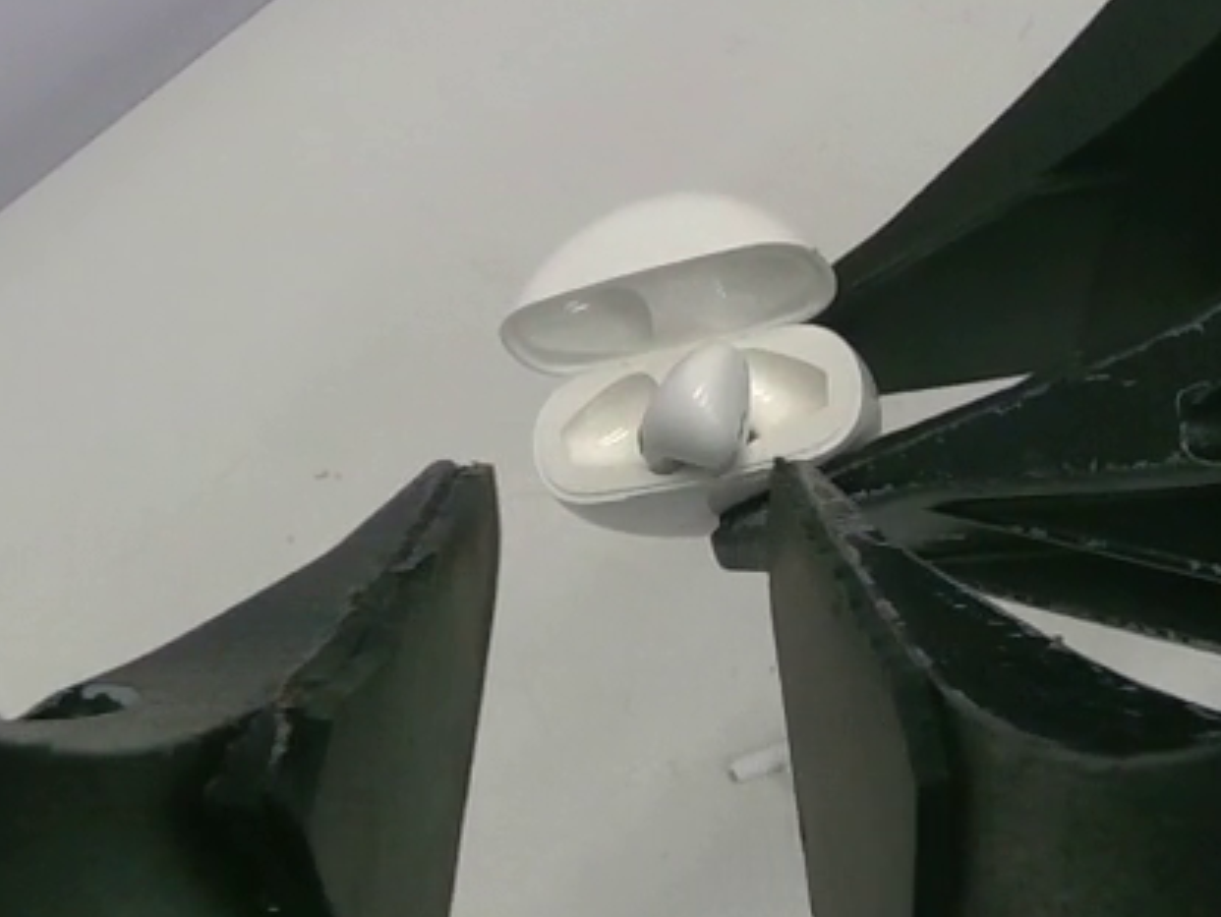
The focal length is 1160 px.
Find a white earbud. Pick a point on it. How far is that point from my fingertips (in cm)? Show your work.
Where the fingertips would meet: pixel (627, 488), depth ~ 14.9 cm
White earbud: pixel (694, 426), depth ~ 14.9 cm
Ahead = object depth - fingertip depth = 14.9 - 14.9 = 0.0 cm
Right of the fingertips ~ 0.9 cm
Down from the fingertips ~ -0.8 cm
Total distance = sqrt(ahead**2 + right**2 + down**2) = sqrt(0.0**2 + 0.9**2 + (-0.8)**2) = 1.2 cm
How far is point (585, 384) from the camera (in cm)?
16.8
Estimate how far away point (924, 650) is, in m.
0.086
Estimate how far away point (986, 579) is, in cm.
16.4
